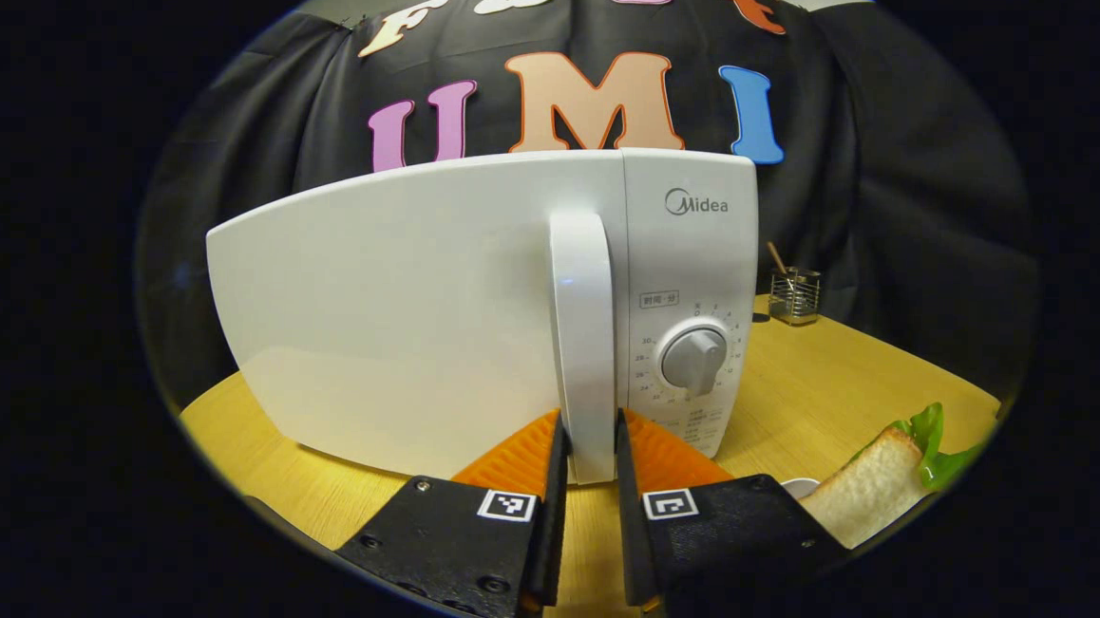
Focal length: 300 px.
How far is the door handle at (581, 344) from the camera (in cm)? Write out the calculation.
Actual size ~ 2.1 cm
Edge pixels: (554, 347), (614, 342)
Size in the image = sqrt((614 - 554)**2 + (347 - 342)**2) = 60 px
Depth = focal length * actual size / size in the image = 300 * 2.1 / 60 = 10.5 cm
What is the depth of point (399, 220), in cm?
11.5
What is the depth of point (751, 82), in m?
0.481
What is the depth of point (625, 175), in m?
0.120
